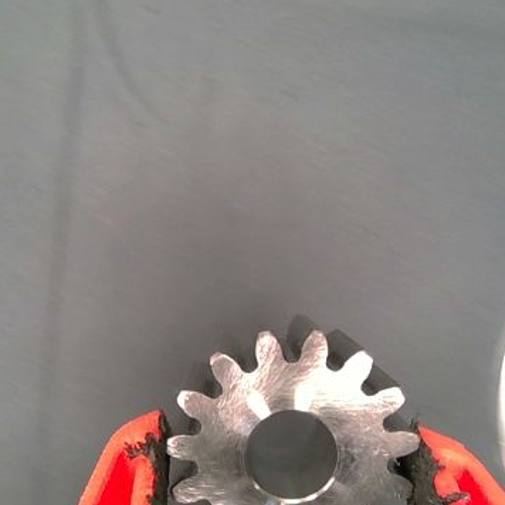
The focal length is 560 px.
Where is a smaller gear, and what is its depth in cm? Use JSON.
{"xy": [290, 451], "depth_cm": 8.9}
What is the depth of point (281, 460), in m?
0.089
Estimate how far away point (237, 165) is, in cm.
18.6
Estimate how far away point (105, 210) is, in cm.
18.5
